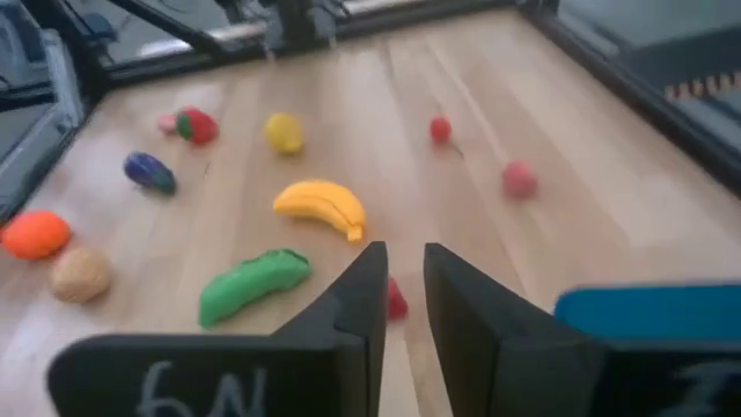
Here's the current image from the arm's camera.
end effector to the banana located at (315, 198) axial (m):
0.227
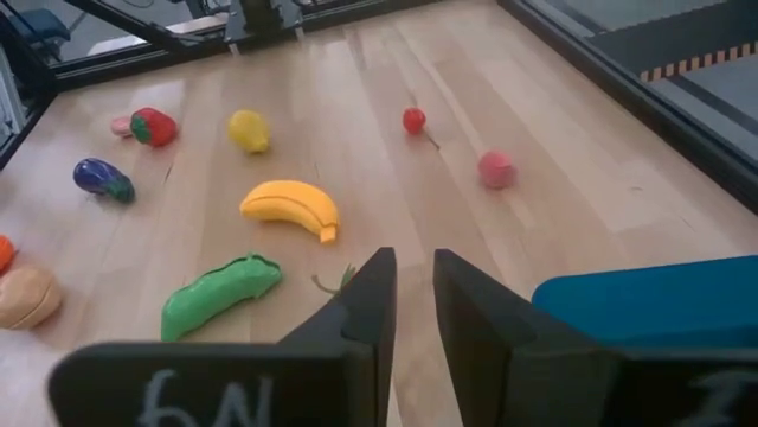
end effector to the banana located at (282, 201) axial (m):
0.214
